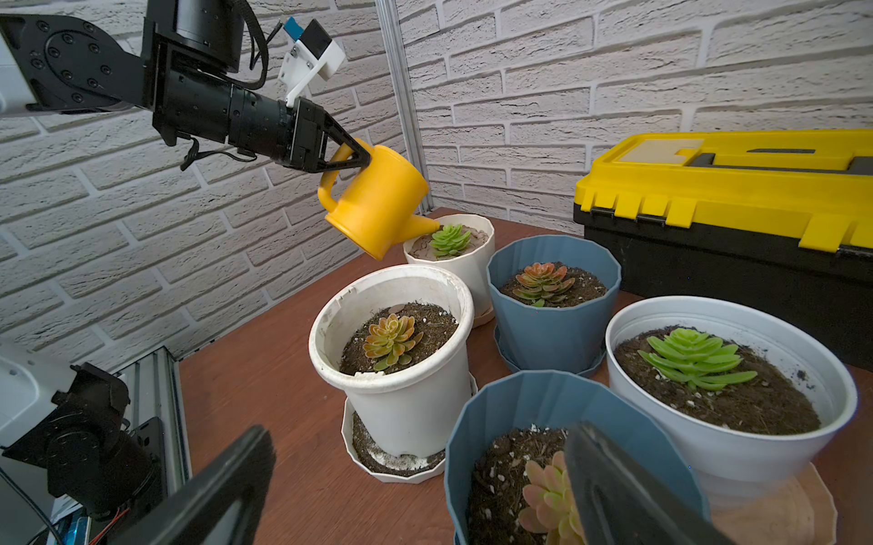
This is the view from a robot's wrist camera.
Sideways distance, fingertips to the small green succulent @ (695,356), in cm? Just about 20.8 cm to the right.
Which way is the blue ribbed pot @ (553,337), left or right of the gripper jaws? Hmm, right.
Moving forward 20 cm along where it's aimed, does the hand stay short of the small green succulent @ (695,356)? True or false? False.
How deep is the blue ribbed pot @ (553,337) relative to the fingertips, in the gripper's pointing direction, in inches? I'd say 7.4 in.
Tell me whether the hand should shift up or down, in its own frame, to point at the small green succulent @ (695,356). Move the gripper down.
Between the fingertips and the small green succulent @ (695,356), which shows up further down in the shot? In the shot, the fingertips appear further down.
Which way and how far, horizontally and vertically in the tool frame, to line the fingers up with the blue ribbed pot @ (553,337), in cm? Go 13.2 cm to the right and 11.0 cm down.
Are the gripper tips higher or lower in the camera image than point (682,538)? In the camera image, the gripper tips appear higher than point (682,538).
